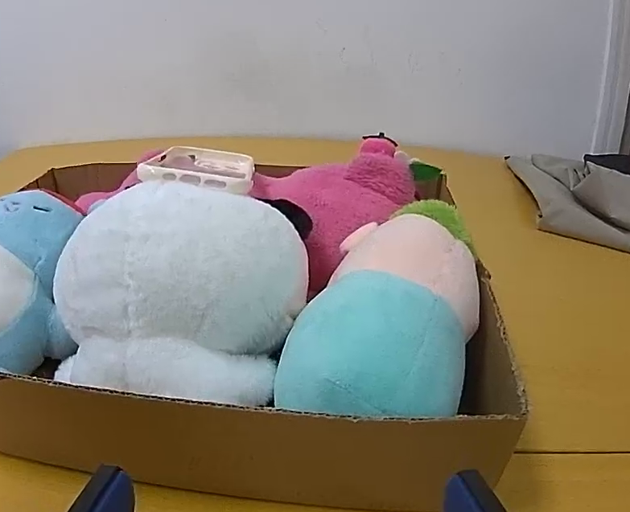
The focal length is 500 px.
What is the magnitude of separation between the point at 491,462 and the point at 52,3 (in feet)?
3.650

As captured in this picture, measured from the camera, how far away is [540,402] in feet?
1.065

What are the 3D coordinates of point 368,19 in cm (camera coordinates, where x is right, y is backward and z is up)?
(10.5, -87.4, 45.7)

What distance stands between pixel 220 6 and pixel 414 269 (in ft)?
2.683

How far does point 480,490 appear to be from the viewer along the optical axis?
0.097 m

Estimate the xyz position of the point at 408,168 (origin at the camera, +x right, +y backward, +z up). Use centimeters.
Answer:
(6.9, -36.0, 6.6)

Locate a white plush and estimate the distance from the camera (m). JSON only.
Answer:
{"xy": [172, 288], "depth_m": 0.245}

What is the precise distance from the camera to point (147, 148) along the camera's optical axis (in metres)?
0.918

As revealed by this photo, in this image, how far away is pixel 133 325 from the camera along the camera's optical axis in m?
0.244

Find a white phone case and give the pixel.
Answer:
(200, 169)

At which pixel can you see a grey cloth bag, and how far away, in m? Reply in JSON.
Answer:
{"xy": [613, 207], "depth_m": 0.621}

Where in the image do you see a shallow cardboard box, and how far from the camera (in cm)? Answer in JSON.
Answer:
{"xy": [204, 444], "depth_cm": 21.8}

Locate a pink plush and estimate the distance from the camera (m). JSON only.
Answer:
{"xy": [356, 191], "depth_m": 0.360}

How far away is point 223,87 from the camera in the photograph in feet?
3.102

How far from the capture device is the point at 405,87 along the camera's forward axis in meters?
0.928

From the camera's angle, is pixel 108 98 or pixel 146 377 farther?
pixel 108 98

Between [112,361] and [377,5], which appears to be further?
[377,5]

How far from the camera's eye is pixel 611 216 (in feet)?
2.010

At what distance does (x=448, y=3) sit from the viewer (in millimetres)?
848

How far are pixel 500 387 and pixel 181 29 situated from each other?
90.7 centimetres

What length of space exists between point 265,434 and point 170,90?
2.936ft

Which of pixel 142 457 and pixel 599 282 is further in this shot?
pixel 599 282
